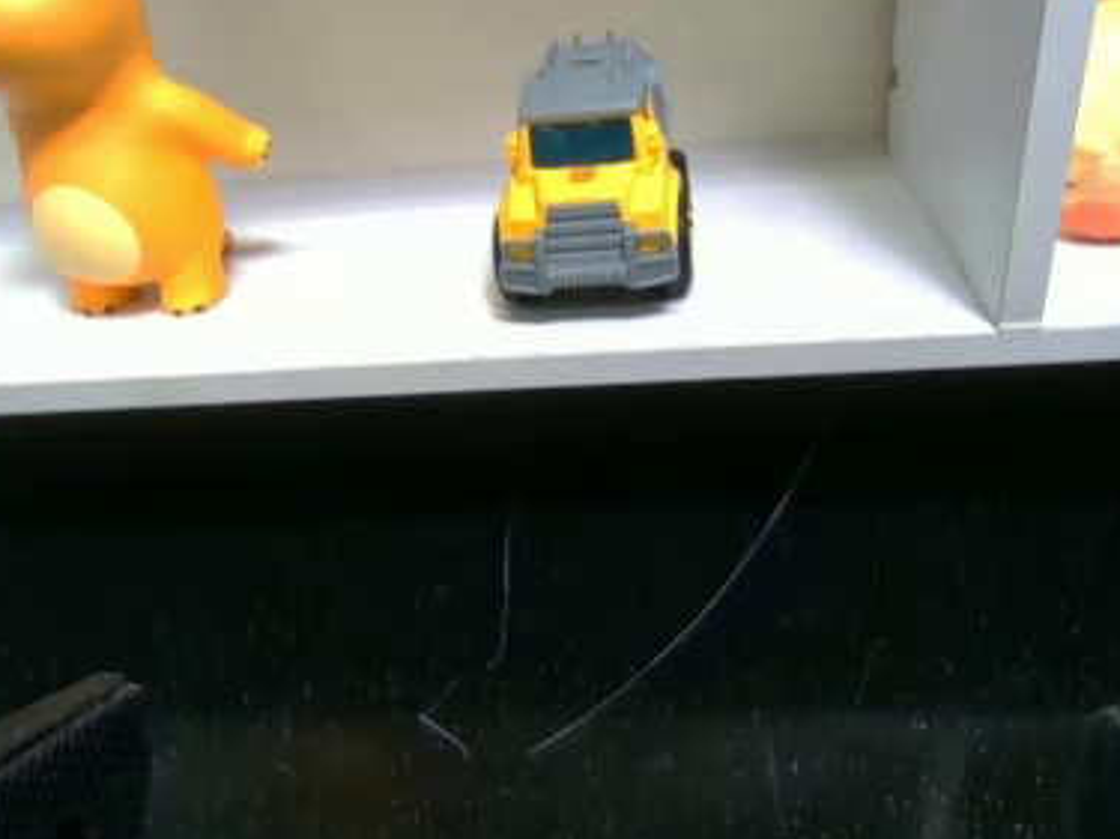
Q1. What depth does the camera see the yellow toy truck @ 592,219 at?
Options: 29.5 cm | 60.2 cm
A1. 29.5 cm

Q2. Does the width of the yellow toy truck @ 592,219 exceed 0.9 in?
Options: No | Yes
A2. Yes

